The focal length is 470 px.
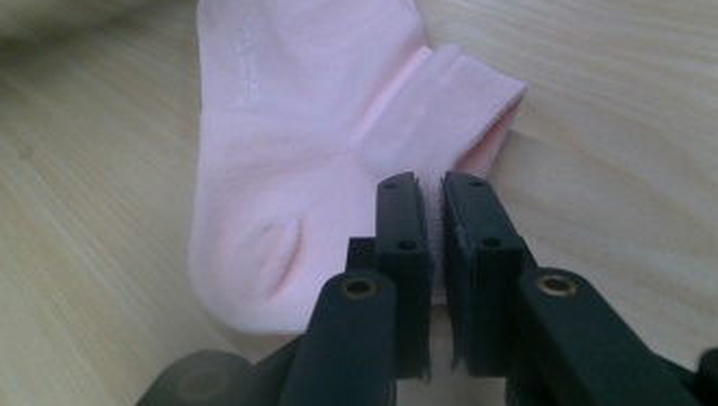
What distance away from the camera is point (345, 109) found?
150 mm

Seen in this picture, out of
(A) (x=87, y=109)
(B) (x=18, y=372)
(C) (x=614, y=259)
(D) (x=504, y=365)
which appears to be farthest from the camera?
(A) (x=87, y=109)

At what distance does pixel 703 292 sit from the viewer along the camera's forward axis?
0.10 metres

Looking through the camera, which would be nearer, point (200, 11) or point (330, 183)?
point (330, 183)

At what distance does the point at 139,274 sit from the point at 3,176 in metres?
0.08

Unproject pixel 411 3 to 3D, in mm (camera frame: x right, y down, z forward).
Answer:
(20, -76, 175)

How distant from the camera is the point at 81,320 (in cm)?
13.7

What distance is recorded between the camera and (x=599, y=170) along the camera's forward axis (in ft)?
0.40

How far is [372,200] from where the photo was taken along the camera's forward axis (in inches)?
4.90

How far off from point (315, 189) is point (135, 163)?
7.4 centimetres

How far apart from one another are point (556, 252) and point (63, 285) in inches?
5.49

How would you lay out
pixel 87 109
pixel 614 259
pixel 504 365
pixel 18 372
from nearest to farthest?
pixel 504 365 → pixel 614 259 → pixel 18 372 → pixel 87 109

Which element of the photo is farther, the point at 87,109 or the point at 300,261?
the point at 87,109

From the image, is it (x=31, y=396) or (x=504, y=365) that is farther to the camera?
(x=31, y=396)

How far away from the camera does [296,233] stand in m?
0.12

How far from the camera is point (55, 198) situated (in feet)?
0.55

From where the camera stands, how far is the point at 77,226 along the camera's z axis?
6.17 inches

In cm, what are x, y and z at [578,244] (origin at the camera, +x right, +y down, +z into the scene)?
(5.4, 1.0, 11.4)

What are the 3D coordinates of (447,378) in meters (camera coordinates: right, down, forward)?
(0.019, 0.038, 0.103)

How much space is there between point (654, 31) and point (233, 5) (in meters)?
0.16

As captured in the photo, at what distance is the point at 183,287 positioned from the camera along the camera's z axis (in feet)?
0.43

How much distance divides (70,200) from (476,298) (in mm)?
147

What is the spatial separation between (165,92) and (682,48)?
0.594 ft
